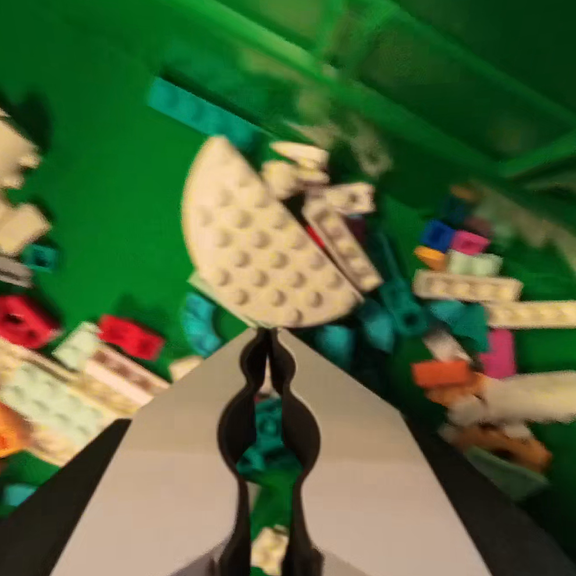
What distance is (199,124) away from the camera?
0.15 meters

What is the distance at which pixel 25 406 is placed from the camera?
14.4 cm

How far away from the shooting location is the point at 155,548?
2.47 inches

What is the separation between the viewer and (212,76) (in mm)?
136

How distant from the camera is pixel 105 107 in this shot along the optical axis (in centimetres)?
15.1

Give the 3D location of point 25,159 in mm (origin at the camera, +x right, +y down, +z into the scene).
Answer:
(-75, -34, 142)

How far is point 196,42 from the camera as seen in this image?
0.12m

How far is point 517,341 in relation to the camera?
0.17 m

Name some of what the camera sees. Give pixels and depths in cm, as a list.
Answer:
- green bin (109, 51): 15.0 cm
- white half-round studded plate (254, 238): 14.3 cm

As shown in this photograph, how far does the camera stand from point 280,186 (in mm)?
148
